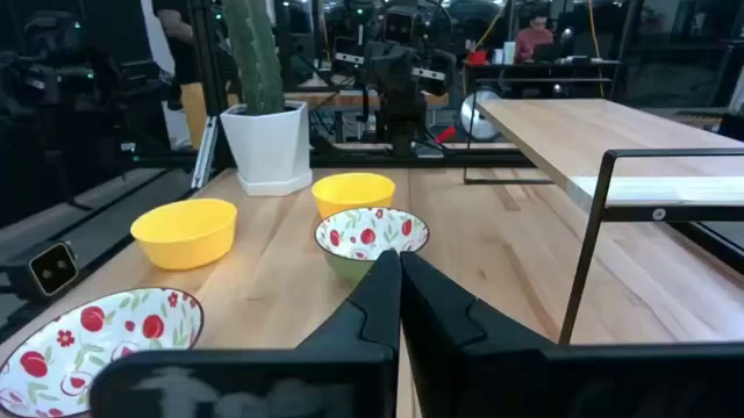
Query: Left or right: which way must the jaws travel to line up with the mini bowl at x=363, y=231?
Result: left
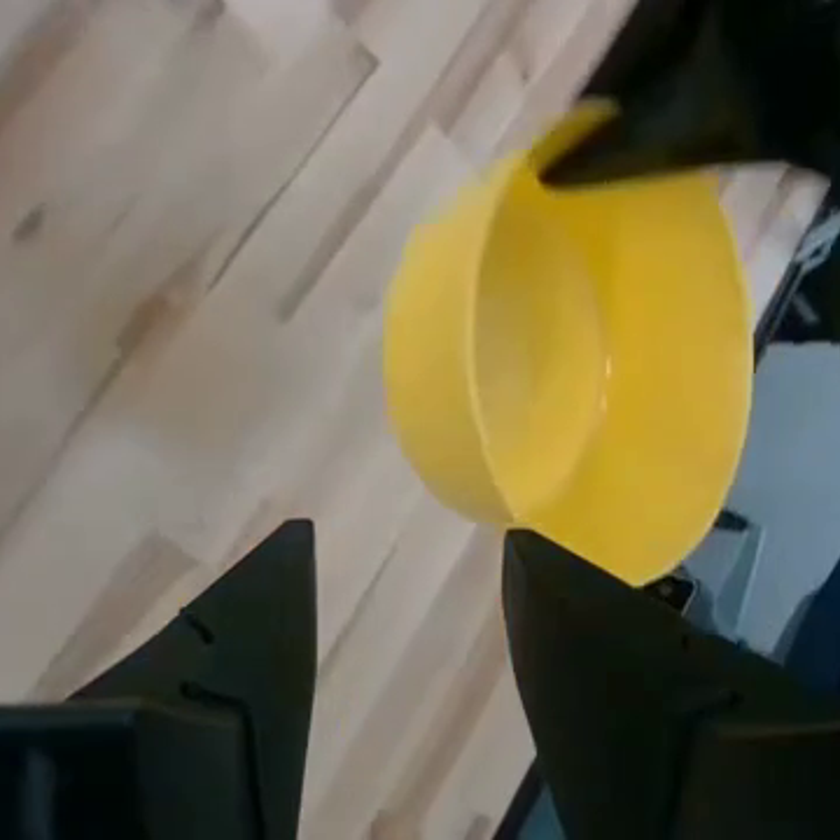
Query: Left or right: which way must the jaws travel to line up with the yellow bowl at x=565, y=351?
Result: right
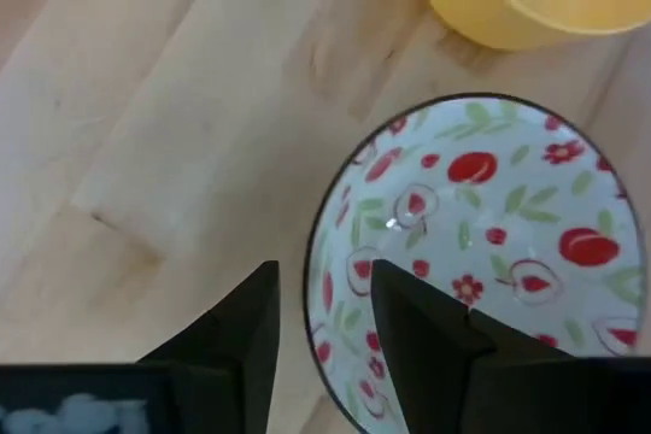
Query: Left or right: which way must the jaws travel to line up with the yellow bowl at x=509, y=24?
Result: right
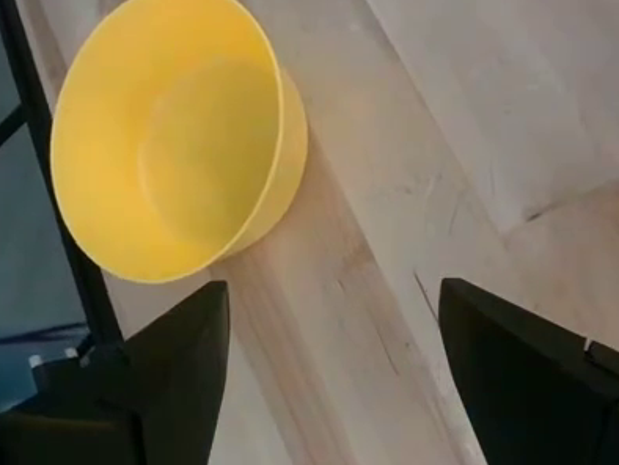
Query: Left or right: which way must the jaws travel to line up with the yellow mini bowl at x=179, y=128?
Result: left
